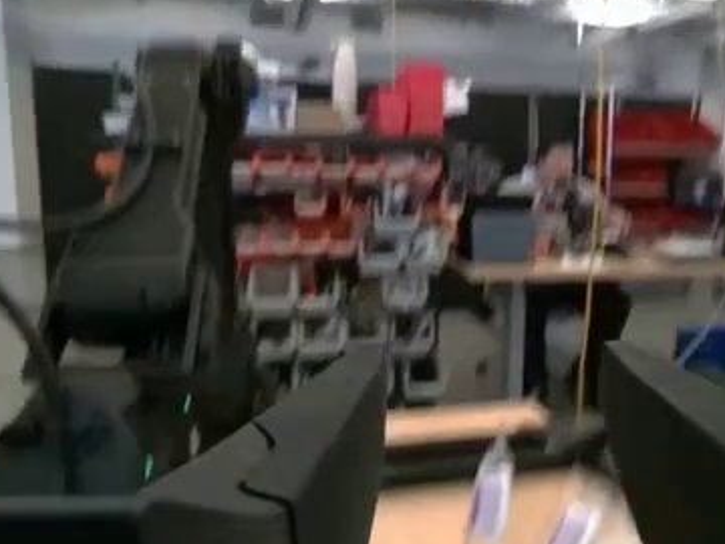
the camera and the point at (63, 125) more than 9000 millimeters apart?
No.
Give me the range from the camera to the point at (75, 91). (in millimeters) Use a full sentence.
The point at (75, 91) sits 4167 millimeters from the camera.
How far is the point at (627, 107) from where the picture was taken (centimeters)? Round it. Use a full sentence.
The camera sees the point at (627, 107) at a depth of 463 centimeters.
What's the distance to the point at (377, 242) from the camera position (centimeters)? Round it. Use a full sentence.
Seen from the camera, the point at (377, 242) lies at a depth of 226 centimeters.
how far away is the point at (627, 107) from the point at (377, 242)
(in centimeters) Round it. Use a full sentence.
A string stretched from the point at (377, 242) to the point at (627, 107) would measure 324 centimeters.
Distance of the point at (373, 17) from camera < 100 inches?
No.
